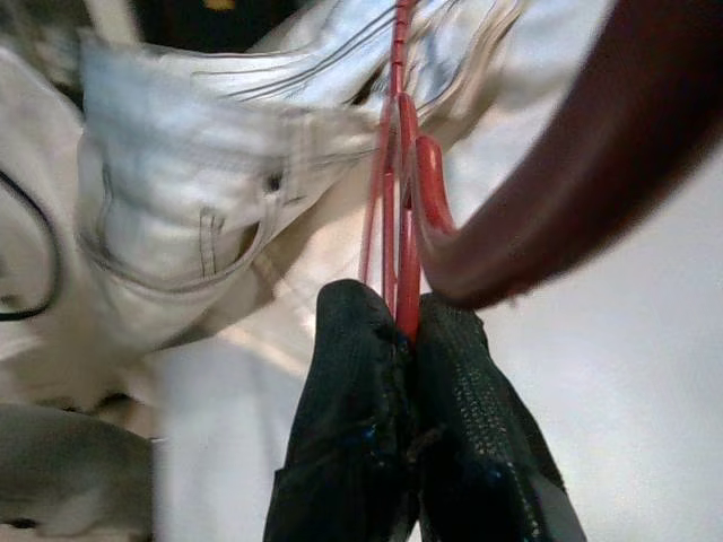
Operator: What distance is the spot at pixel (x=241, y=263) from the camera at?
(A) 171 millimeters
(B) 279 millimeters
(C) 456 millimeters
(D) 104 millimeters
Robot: (B) 279 millimeters
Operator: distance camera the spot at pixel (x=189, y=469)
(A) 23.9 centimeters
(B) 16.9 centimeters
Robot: (A) 23.9 centimeters
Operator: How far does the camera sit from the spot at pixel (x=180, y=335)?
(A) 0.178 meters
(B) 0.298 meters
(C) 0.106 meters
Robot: (B) 0.298 meters
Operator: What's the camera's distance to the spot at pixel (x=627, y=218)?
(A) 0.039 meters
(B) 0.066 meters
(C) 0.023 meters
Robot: (B) 0.066 meters
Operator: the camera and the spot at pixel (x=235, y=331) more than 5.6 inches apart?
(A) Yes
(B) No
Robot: (A) Yes
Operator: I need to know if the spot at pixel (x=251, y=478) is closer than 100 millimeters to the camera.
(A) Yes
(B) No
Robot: (B) No
